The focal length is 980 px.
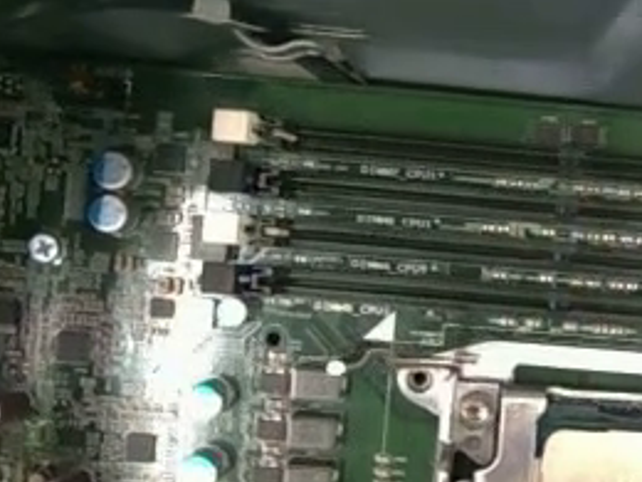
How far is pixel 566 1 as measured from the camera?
0.477ft

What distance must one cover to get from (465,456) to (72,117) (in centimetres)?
11.4

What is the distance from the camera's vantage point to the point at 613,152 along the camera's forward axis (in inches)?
8.30

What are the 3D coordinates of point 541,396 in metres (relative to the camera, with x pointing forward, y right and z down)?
(0.208, 0.048, 0.034)

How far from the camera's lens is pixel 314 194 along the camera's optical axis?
0.217 metres

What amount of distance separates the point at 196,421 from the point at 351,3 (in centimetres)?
10.3

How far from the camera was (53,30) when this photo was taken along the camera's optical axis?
0.658 feet

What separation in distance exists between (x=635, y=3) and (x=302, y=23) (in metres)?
0.070

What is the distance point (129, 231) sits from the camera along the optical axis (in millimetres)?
225

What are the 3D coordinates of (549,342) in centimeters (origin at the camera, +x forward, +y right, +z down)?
(21.3, 5.1, 2.3)

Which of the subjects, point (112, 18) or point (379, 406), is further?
point (379, 406)

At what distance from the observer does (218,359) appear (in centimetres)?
22.3

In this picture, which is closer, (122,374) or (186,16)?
(186,16)

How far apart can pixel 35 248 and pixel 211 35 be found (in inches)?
2.56

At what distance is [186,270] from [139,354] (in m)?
0.021

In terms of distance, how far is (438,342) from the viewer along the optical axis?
0.217 metres

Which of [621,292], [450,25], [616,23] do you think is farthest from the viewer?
[621,292]

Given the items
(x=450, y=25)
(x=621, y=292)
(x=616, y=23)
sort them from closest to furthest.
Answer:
(x=616, y=23), (x=450, y=25), (x=621, y=292)

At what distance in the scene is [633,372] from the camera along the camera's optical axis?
209 millimetres

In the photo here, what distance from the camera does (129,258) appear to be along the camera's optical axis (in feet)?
0.739

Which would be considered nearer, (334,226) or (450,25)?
(450,25)

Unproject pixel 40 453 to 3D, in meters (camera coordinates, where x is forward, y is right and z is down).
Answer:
(0.228, -0.061, 0.047)

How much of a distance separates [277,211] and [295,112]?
2.3cm
